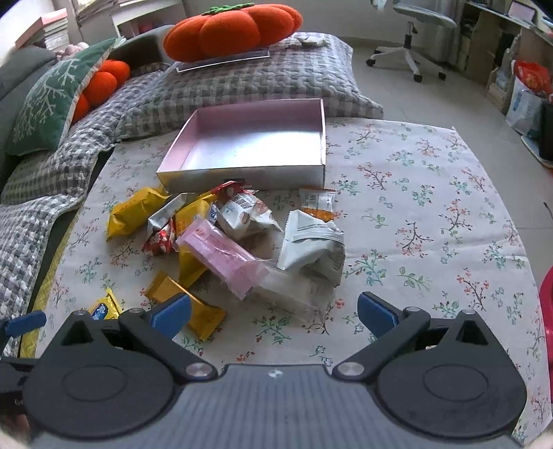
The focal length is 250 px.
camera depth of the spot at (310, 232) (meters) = 0.258
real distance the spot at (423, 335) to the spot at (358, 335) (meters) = 0.179
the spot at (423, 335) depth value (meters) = 0.074
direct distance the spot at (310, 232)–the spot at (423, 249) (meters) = 0.153
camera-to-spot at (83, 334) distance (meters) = 0.069
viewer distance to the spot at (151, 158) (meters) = 0.454
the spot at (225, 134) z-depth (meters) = 0.459
